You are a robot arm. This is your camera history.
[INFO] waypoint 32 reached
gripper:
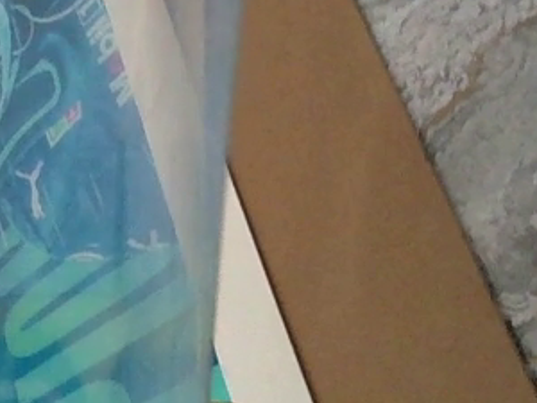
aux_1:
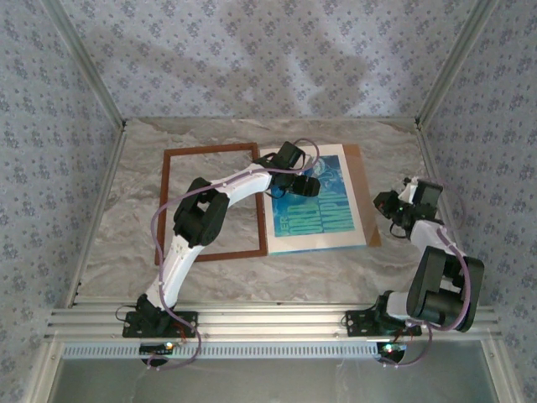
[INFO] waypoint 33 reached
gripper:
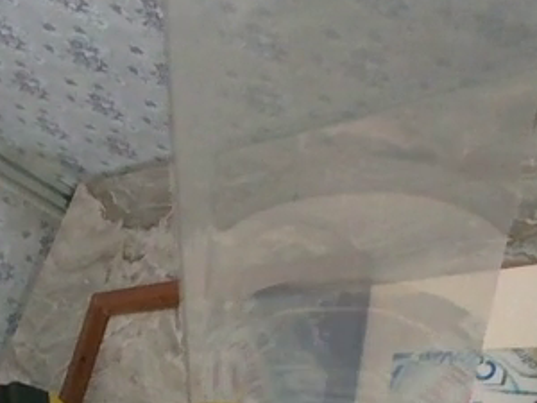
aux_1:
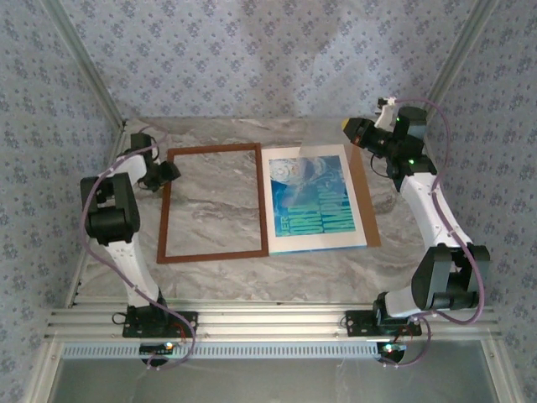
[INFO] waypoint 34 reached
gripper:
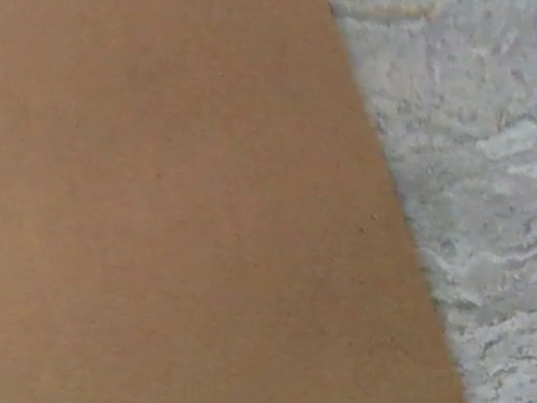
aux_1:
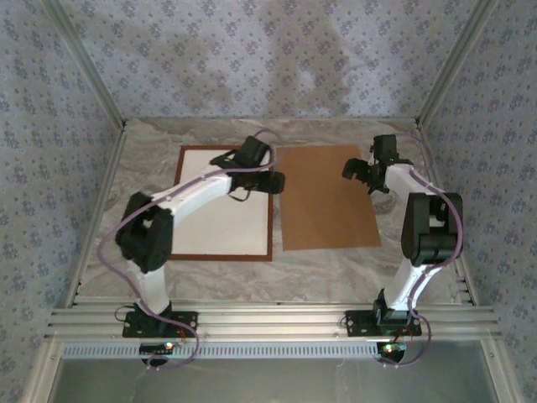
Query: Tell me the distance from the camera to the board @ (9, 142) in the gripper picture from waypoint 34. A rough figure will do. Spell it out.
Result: Six inches
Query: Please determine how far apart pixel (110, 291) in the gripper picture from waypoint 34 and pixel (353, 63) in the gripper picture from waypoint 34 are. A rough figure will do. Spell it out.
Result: Three inches
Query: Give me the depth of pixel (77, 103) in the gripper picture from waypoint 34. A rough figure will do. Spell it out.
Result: Six inches
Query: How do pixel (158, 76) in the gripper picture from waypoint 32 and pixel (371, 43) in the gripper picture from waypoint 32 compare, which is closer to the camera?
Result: Pixel (371, 43) in the gripper picture from waypoint 32
